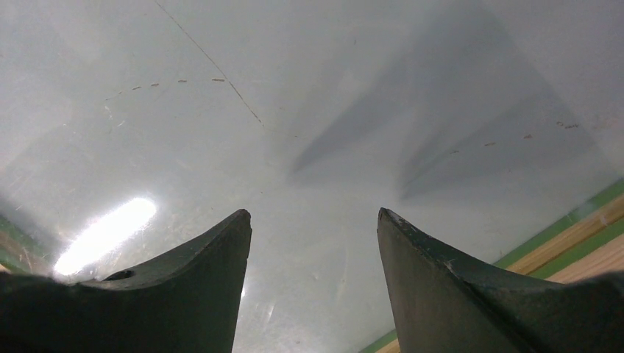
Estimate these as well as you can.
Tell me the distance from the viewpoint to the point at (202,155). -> 16.7 cm
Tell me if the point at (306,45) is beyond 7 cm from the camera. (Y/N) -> Y
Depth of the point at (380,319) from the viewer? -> 18.2 cm
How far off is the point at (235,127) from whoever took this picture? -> 15.9 cm
